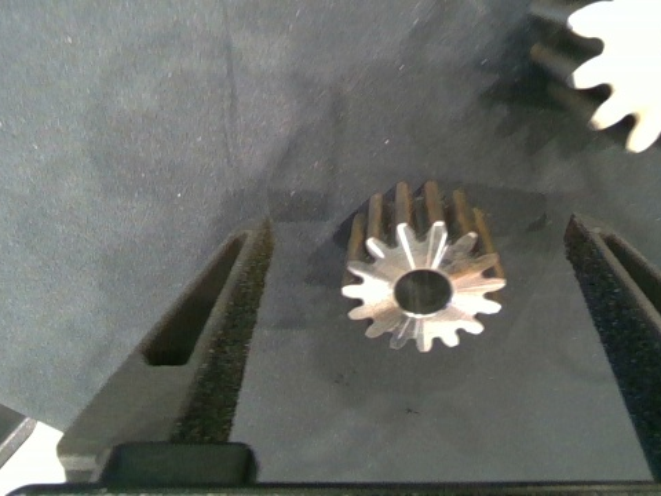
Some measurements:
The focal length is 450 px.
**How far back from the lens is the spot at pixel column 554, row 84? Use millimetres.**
106 millimetres

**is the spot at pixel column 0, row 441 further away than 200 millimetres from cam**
Yep

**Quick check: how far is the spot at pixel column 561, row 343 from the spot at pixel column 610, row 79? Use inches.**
4.0 inches

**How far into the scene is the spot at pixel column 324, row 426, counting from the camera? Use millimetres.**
185 millimetres

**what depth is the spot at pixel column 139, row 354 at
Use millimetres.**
82 millimetres

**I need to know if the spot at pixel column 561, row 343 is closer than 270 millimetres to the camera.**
Yep

